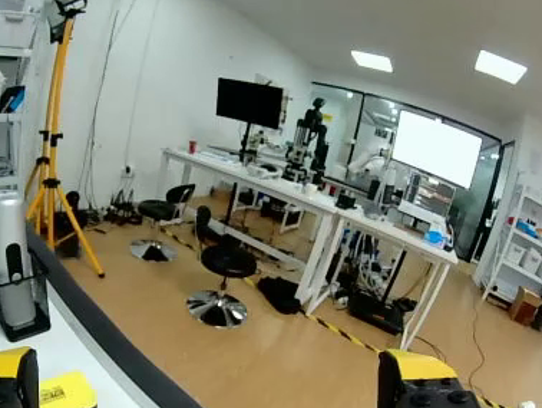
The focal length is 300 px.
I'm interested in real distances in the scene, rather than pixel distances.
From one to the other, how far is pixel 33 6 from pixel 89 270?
2005 millimetres

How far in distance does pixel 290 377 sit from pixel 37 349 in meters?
1.348

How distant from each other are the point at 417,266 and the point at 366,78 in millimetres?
3507

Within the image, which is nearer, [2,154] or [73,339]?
[73,339]

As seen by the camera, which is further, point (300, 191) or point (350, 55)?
point (350, 55)

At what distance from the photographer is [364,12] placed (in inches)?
109.01

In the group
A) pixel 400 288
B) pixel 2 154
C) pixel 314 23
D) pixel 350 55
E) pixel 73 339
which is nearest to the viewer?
pixel 73 339

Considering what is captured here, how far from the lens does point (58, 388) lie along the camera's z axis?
0.210 m

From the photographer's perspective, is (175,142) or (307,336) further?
(175,142)

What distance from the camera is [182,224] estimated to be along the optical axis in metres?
2.916

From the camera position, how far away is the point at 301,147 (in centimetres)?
329.8

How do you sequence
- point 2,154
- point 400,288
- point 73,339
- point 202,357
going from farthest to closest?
point 400,288 → point 2,154 → point 202,357 → point 73,339

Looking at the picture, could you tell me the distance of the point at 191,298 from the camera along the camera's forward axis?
1.771m

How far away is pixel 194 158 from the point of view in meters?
2.272

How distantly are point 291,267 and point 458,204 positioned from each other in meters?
4.015

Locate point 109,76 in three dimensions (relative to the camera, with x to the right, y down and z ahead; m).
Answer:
(-1.395, -1.191, 2.285)

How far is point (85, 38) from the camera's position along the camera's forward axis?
6.374 feet

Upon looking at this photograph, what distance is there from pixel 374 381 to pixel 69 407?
1682mm

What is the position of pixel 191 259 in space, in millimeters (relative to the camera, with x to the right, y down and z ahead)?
(-614, 430, 2267)

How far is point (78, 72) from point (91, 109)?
373 millimetres

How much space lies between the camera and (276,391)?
1238 mm

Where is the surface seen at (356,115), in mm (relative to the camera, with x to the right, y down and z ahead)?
(1676, -1668, 5473)

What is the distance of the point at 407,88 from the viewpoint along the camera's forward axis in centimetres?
492.2
